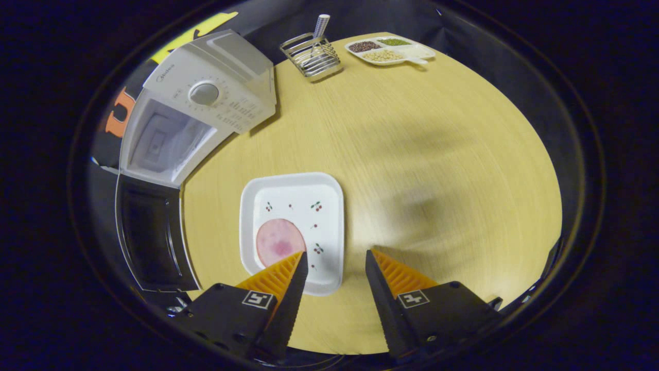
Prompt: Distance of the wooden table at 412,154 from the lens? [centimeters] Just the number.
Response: 16.1

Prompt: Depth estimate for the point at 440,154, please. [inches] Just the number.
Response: 5.9

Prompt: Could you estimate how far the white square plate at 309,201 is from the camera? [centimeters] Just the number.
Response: 19.0

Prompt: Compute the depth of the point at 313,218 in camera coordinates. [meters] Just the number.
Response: 0.183

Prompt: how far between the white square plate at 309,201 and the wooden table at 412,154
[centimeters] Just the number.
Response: 13.1

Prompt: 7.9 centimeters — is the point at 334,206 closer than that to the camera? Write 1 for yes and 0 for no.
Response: 0

